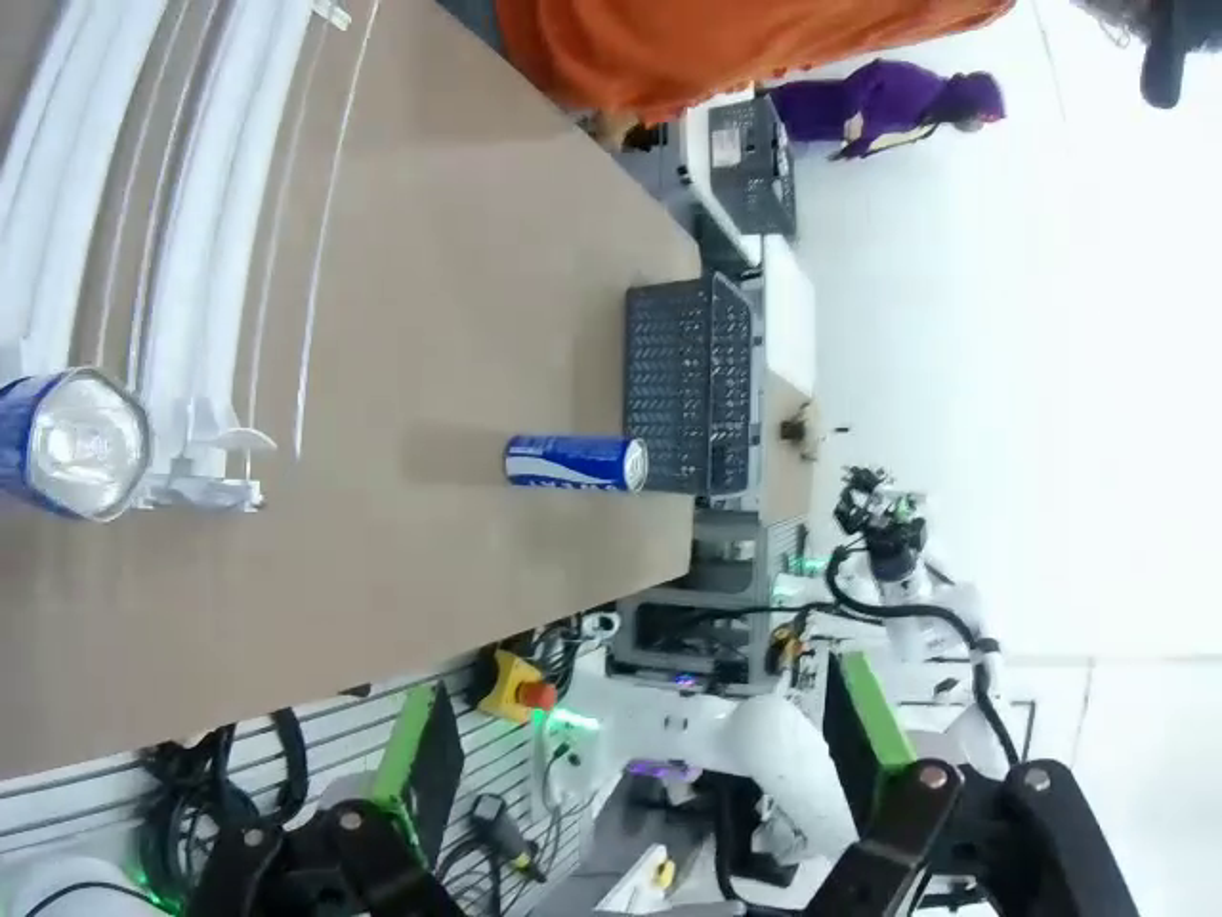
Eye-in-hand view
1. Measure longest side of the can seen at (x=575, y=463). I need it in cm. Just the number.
13.9
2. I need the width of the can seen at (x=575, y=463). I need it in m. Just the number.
0.050
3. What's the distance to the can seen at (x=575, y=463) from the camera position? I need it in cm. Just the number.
64.2
